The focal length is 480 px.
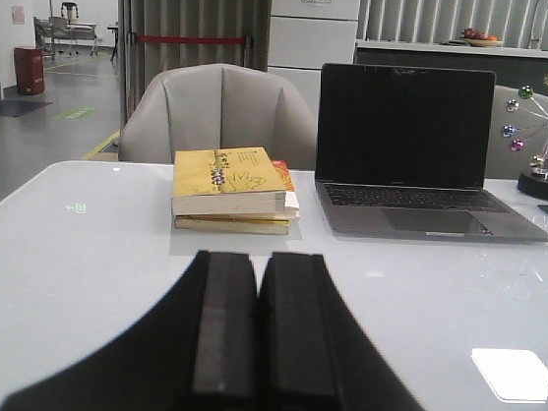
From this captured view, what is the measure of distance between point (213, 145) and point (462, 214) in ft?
2.177

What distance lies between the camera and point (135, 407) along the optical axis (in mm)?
64

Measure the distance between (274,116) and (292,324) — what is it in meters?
1.132

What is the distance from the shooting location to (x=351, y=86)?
812 millimetres

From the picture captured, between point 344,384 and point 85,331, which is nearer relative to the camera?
point 344,384

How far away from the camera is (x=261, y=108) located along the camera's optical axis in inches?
47.19

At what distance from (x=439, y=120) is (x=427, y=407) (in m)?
0.572

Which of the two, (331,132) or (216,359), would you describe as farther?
(331,132)

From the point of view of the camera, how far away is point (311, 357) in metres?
0.080

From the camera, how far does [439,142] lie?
2.771 ft

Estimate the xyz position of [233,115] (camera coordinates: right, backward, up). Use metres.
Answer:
(-0.103, -1.213, 0.229)

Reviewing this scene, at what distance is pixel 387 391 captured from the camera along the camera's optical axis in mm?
75

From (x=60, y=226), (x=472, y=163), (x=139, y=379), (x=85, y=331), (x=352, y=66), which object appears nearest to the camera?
(x=139, y=379)

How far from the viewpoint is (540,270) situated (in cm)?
60.3

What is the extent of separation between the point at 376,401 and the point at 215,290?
1.57 inches

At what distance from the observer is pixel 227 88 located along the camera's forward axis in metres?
1.211

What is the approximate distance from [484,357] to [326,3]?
10.051 ft

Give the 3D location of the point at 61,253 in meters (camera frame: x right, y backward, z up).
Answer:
(-0.249, -0.566, -0.056)

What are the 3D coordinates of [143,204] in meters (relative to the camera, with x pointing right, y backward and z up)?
(-0.198, -0.726, 0.002)

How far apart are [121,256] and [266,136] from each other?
69.5 centimetres

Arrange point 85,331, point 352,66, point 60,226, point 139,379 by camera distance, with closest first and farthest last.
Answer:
point 139,379 < point 85,331 < point 60,226 < point 352,66

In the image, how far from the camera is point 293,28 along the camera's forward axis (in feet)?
10.477

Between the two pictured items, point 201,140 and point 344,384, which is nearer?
point 344,384
